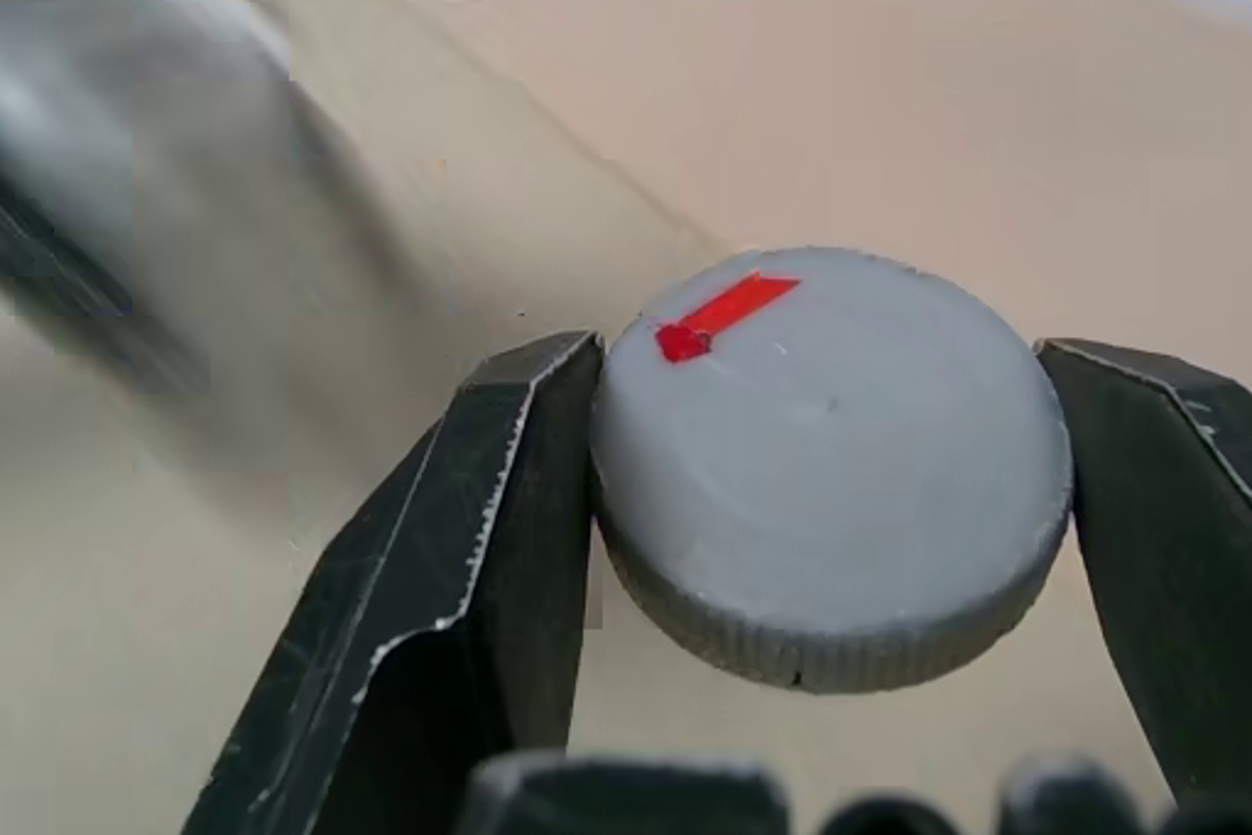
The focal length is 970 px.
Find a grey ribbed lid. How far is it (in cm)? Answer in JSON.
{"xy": [834, 441], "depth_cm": 8.7}
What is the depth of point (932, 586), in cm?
7.8
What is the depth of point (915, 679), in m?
0.079
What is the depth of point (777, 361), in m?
0.094
